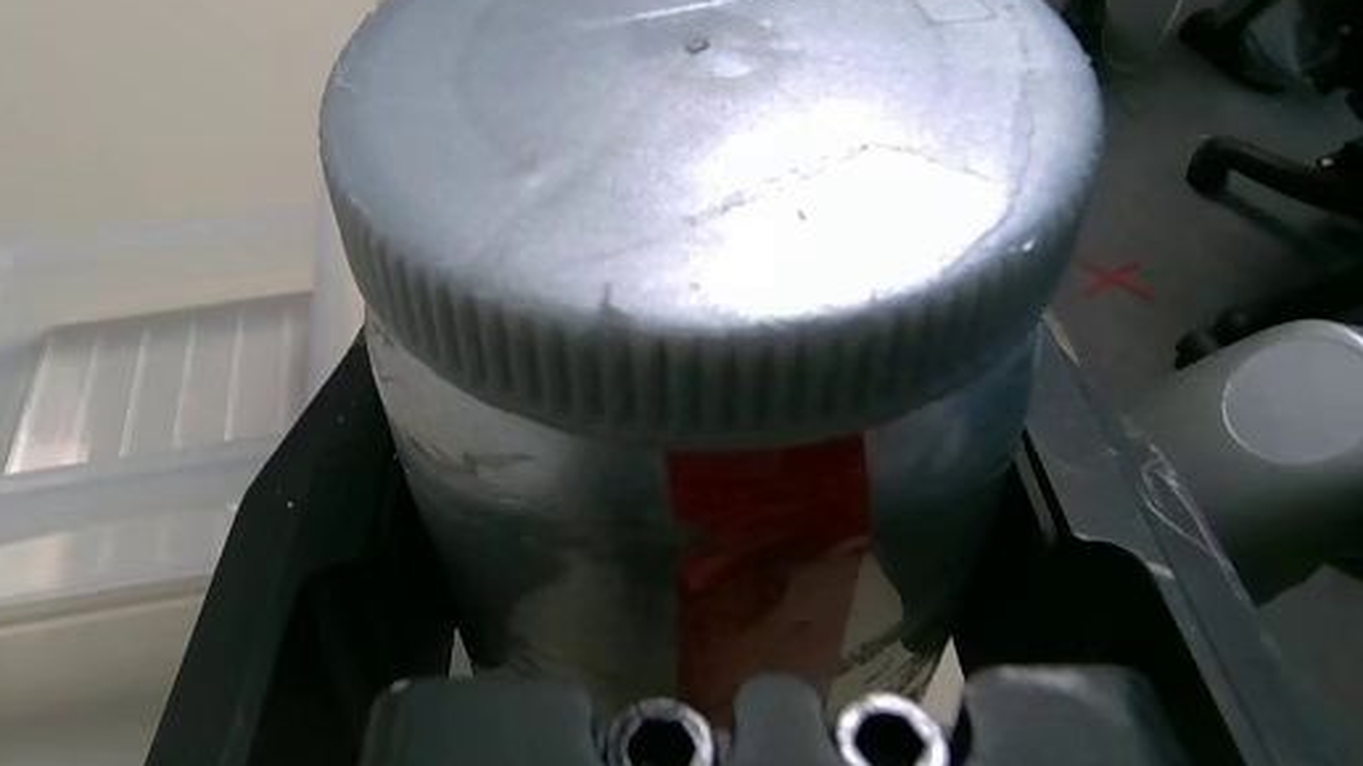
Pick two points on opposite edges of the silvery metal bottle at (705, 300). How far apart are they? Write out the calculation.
Physical size ≈ 5.1 cm
Edges: (330, 193), (1026, 392)
Apparent size = √((1026 − 330)² + (392 − 193)²) = 724 px
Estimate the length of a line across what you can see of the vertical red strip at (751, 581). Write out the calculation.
Physical size ≈ 1.3 cm
Edges: (679, 586), (855, 575)
Apparent size = √((855 − 679)² + (586 − 575)²) = 176 px
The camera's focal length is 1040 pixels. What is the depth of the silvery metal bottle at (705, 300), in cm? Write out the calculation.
Distance = focal length × physical size / apparent size = 1040 × 5.1 / 724 = 7.3 cm
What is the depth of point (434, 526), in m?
0.085
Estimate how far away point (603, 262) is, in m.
0.063
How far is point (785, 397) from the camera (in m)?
0.063
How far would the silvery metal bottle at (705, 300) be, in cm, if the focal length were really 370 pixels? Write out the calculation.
Distance = focal length × physical size / apparent size = 370 × 5.1 / 724 = 2.6 cm
